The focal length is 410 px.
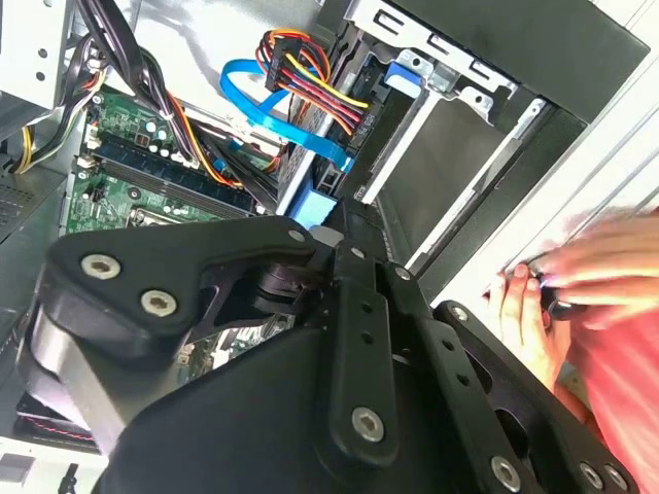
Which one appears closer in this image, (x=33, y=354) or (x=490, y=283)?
(x=33, y=354)

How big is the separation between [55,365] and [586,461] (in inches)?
4.21

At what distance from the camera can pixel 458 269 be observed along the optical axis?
23.3 cm

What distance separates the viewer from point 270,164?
307 millimetres

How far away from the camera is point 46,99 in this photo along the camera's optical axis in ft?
0.577

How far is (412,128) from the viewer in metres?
0.202

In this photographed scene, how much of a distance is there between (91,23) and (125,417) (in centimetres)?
21.6

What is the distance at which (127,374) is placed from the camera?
0.226ft

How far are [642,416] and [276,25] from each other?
24.79 inches

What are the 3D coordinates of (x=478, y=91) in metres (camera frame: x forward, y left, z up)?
(0.190, -0.070, 0.072)

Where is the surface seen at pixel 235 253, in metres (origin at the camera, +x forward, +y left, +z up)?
(0.096, 0.022, -0.002)

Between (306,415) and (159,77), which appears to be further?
(159,77)

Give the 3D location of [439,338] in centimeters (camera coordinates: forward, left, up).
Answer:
(9.7, -2.7, -2.2)

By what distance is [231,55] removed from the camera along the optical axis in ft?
1.053

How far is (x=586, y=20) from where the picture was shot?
6.33 inches

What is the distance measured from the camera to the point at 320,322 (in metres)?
0.094

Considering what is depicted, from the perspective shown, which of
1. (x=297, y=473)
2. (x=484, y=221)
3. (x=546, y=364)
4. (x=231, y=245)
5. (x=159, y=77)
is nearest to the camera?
(x=297, y=473)

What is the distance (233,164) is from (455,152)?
15.6 centimetres

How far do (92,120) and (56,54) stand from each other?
174mm

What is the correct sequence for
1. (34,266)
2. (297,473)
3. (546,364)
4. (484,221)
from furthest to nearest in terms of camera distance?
1. (546,364)
2. (34,266)
3. (484,221)
4. (297,473)

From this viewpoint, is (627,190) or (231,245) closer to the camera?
(231,245)

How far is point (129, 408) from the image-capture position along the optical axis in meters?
0.064

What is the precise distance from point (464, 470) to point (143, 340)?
5.7 cm
